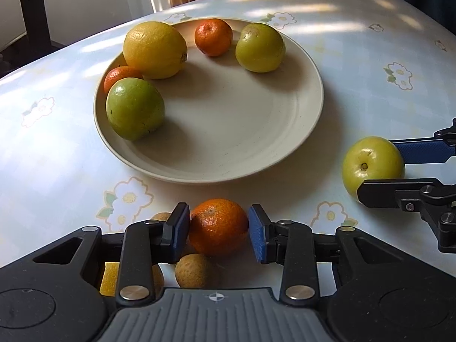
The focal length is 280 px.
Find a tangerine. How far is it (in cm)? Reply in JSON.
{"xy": [219, 222], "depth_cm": 15.2}
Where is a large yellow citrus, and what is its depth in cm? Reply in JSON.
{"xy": [154, 47], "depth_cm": 22.8}
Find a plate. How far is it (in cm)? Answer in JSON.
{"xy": [231, 122], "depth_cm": 23.3}
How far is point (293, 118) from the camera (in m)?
0.227
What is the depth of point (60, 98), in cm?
27.1
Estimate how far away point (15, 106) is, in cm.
27.1
